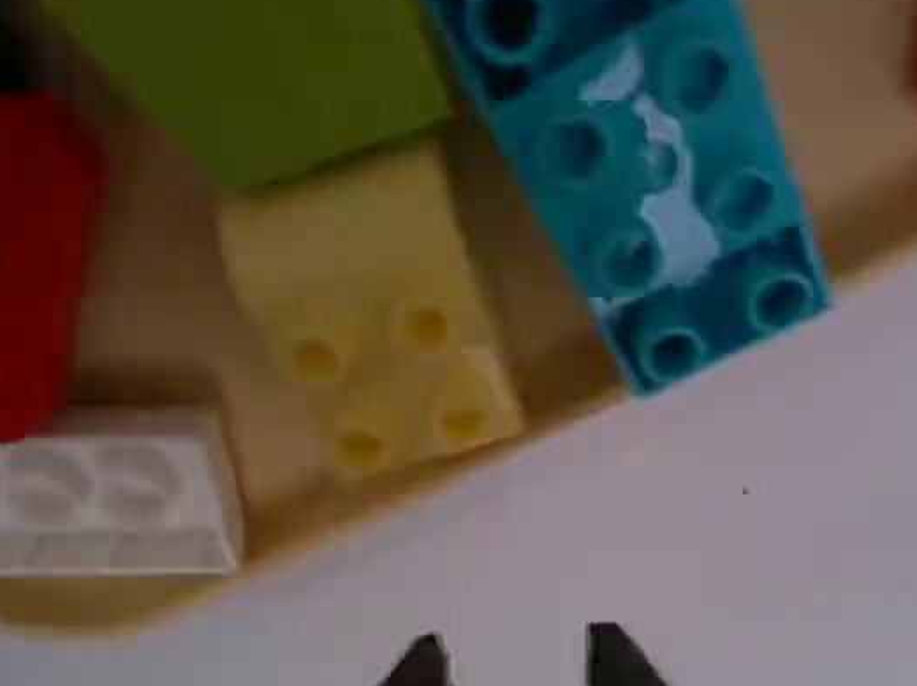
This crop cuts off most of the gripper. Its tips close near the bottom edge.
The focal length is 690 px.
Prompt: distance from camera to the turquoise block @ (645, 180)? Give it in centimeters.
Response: 8.8 cm

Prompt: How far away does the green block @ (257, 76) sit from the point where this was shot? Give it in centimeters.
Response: 7.6 cm

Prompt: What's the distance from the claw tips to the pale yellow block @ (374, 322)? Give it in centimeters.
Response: 5.2 cm

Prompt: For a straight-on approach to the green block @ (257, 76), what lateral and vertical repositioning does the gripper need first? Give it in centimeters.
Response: 3.0 cm to the left and 7.3 cm up

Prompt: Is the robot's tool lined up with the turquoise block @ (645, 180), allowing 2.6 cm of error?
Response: no

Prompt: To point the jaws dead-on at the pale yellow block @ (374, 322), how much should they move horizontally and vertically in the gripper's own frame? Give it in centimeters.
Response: 2.1 cm to the left and 4.1 cm up

